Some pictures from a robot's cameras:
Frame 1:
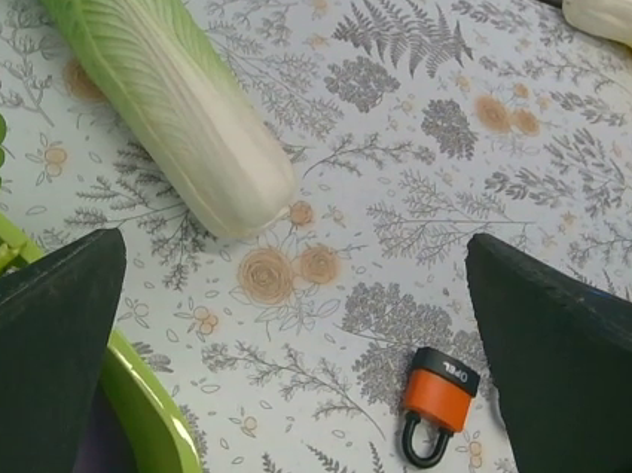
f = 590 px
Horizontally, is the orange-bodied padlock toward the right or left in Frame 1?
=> right
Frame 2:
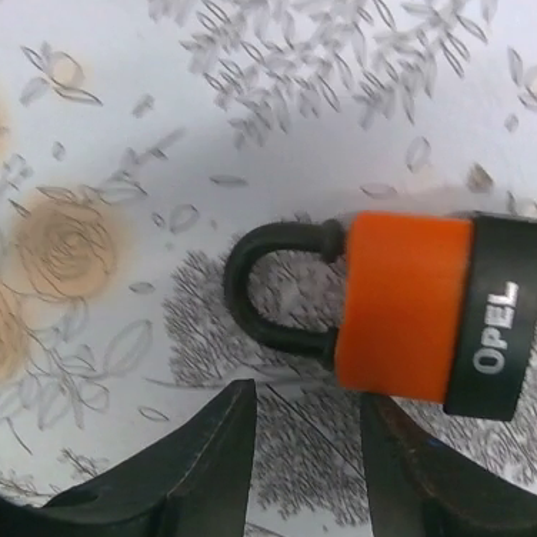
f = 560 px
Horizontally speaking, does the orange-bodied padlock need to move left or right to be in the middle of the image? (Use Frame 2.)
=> left
